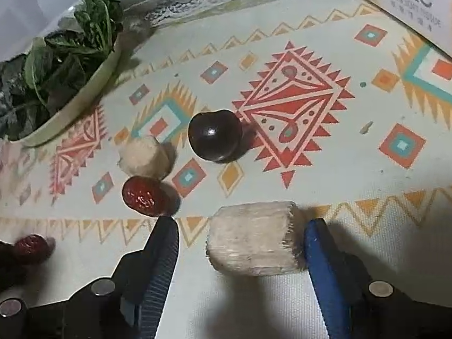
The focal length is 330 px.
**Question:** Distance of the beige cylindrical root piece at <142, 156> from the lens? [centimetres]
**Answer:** 18.2

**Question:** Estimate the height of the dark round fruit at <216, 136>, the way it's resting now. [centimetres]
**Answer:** 2.4

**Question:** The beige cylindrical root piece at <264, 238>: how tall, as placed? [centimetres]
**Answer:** 2.5

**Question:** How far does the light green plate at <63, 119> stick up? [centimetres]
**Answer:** 1.8

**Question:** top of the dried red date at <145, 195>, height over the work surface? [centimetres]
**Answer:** 1.7

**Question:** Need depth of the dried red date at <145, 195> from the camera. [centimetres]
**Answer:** 16.4

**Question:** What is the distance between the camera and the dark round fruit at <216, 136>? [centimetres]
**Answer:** 16.3

